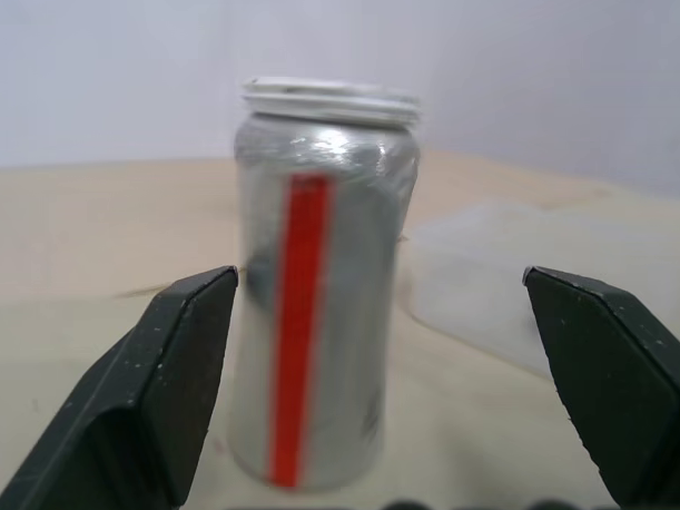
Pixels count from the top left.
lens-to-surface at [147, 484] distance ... 0.064 metres.
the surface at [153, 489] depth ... 0.065 metres.
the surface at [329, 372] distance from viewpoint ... 0.114 metres.
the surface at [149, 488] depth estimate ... 0.064 metres.
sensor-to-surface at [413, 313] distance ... 0.233 metres.
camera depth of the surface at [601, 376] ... 0.074 metres.
